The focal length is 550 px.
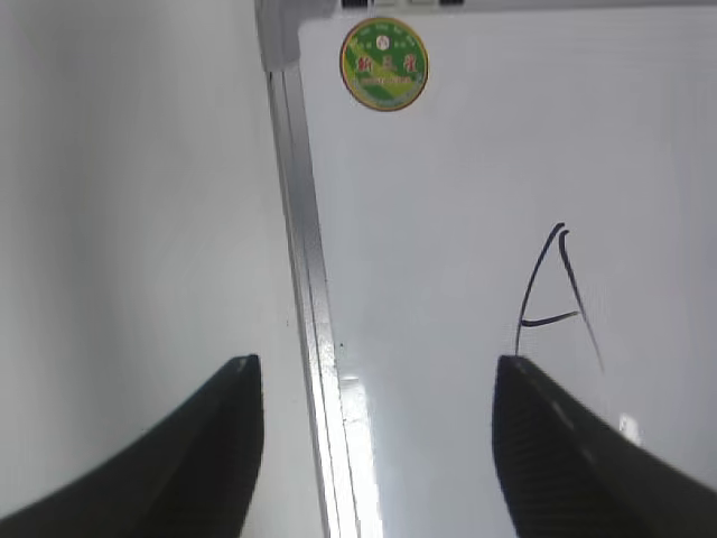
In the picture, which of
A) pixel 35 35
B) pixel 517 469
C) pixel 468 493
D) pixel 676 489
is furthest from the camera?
pixel 468 493

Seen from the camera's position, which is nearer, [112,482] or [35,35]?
[112,482]

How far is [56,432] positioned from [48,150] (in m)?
0.149

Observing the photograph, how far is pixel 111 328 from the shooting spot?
301mm

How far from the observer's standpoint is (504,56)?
344 mm

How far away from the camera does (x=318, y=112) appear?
0.318m

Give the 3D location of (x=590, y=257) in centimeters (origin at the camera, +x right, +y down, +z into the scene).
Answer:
(15.1, 0.4, 36.1)

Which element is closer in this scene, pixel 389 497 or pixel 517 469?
pixel 517 469

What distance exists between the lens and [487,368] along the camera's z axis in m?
0.345

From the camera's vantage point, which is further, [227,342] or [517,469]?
[227,342]

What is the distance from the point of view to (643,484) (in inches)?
2.82

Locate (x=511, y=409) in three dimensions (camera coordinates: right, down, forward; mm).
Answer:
(29, 30, 105)

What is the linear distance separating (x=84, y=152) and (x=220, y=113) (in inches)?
2.91

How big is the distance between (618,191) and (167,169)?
0.928 ft

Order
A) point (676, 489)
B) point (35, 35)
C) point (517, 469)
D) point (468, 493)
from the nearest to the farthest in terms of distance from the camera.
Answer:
point (676, 489) → point (517, 469) → point (35, 35) → point (468, 493)

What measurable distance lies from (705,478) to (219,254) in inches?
14.17

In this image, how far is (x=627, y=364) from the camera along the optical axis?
36.8 cm

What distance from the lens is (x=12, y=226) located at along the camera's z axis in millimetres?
289

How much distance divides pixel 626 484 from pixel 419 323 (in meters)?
0.264

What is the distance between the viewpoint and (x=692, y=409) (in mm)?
379

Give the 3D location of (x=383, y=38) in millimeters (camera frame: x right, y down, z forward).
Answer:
(15, -125, 326)

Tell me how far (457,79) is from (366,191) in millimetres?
90

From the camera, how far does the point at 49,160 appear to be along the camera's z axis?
292 millimetres
